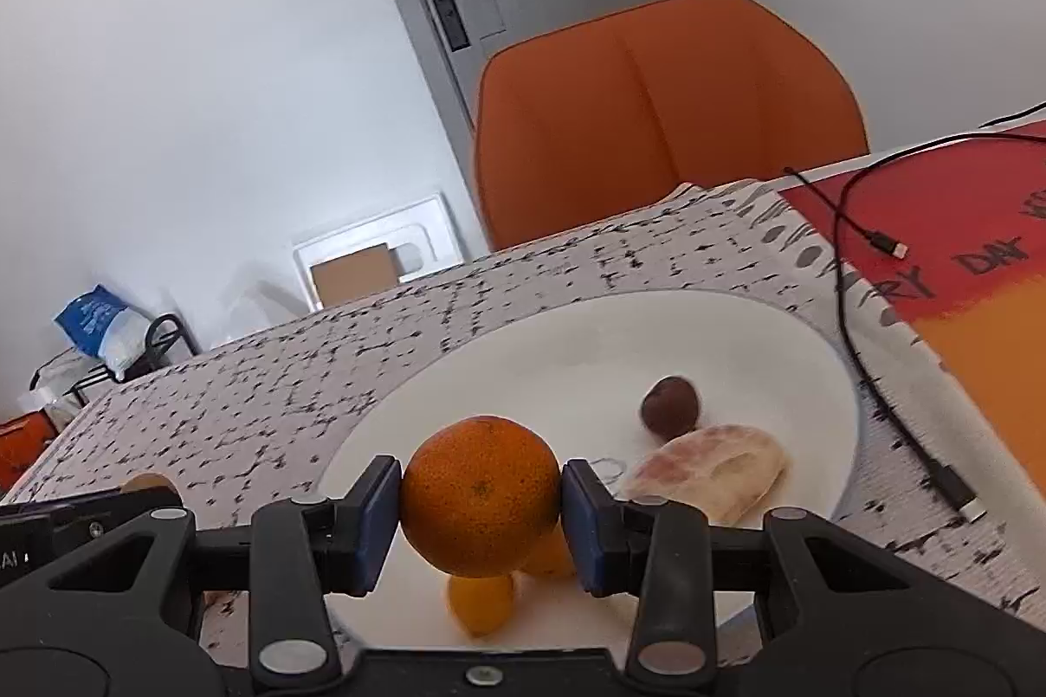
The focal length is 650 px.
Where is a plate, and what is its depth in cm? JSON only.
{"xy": [553, 343], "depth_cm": 30.6}
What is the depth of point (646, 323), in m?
0.291
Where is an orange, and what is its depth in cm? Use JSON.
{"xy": [481, 503], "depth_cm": 11.7}
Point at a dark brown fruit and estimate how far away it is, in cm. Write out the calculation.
Pixel: (670, 408)
Edge pixels: (642, 420), (698, 395)
Size in the image = √((698 - 642)² + (420 - 395)²) = 61 px
Physical size ≈ 2.4 cm
Depth = focal length · physical size / size in the image = 650 · 2.4 / 61 = 25.6 cm
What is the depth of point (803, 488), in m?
0.178
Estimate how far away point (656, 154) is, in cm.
74.7
